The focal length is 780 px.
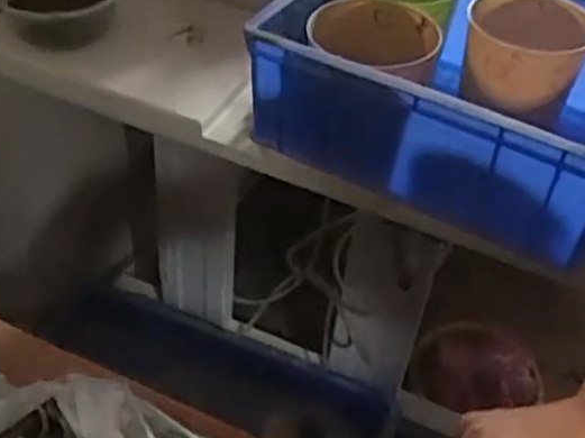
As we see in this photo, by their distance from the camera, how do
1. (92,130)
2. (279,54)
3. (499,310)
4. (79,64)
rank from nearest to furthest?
(279,54) < (79,64) < (92,130) < (499,310)

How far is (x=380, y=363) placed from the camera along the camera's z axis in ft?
3.61

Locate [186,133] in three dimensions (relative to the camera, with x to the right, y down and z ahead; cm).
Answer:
(-10.6, -8.7, 78.4)

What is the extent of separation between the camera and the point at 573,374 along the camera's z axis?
4.661 feet

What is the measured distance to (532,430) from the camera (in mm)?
389

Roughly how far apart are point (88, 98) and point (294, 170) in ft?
0.77

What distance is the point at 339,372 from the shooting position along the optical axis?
1.21m

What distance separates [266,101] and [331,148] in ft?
0.23

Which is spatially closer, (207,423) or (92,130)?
(207,423)

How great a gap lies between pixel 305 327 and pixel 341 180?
0.70 m

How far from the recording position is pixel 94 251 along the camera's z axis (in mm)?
1239

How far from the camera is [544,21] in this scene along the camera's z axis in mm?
713

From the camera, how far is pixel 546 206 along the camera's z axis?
0.60 meters

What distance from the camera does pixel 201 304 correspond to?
1.30m

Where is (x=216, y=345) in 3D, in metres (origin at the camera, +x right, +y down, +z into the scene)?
(-0.120, 0.199, 1.227)

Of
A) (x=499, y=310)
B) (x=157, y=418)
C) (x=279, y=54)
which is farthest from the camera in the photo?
(x=499, y=310)

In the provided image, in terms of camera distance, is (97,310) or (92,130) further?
(97,310)

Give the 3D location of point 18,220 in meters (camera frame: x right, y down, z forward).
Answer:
(-0.398, 0.002, 1.135)

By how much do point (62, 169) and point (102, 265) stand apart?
7.64 inches

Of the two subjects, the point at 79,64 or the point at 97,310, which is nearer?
the point at 79,64

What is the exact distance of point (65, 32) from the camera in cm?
80.1

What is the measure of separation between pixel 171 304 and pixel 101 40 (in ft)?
2.00

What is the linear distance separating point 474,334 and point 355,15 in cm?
77.8
